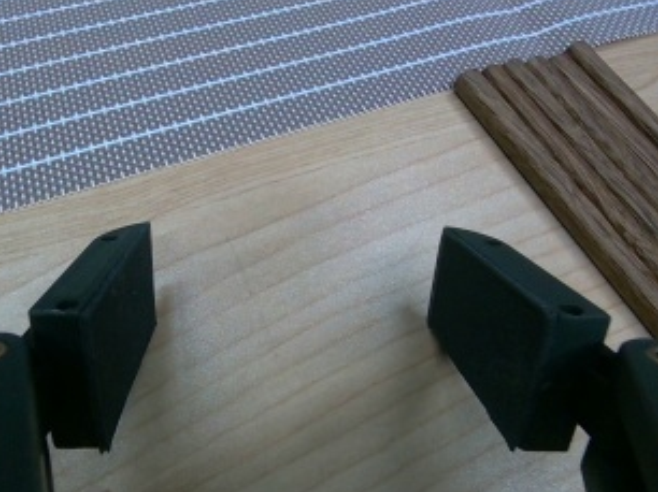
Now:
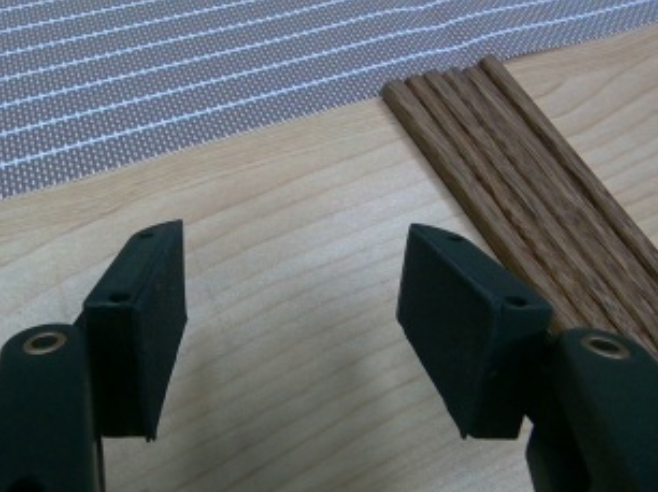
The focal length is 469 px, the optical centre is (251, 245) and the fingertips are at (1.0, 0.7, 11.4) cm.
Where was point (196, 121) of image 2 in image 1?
[241, 117]
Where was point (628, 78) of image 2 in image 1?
out of view
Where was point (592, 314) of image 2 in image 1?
out of view
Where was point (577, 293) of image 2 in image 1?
out of view
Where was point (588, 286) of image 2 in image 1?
out of view
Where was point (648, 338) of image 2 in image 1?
out of view
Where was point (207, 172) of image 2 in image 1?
[256, 177]
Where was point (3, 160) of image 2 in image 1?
[19, 161]
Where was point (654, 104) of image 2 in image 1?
out of view
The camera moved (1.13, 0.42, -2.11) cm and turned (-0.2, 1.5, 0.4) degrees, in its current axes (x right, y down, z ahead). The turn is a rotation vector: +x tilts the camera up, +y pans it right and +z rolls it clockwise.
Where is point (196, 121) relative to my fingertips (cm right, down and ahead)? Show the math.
Same point in image 1: (241, 117)
Lens distortion: small
Corrected for the turn = (241, 117) rotated by (0.2, -1.5, -0.4) degrees = (228, 115)
Disparity in x = 228 - 196 = 32 px
Pixels from centre = 228 - 251 = -23 px
Depth = (focal length * move right - pixels from centre * move ahead) / disparity = (469 * 1.13 - (-23) * (-2.11)) / 32 = (529.97 - 48.53) / 32 = 481.44 / 32 = 15.0 cm
Right of the camera = (x - centre x) * depth / focal length = (196 - 251) * 15.0 / 469 = -1.8 cm
Down from the camera = (y - centre y) * depth / focal length = (121 - 245) * 15.0 / 469 = -4.0 cm
Offset = (right, down, depth) - fingertips = (-1.8, -4.0, 15.0) - (1.0, 0.7, 11.4) = (-2.8, -4.7, 3.6) cm
Would the fingertips close on that exact spot? no
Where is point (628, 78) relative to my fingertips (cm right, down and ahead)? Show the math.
Same point in image 1: out of view, so can't triangulate
Depth by eye ~ 17.2 cm
Right of the camera ~ 14.0 cm
Down from the camera ~ -6.2 cm
Offset = (right, down, depth) - fingertips = (14.0, -6.2, 17.2) - (1.0, 0.7, 11.4) = (13.0, -6.9, 5.8) cm
Would the fingertips close on that exact spot? no
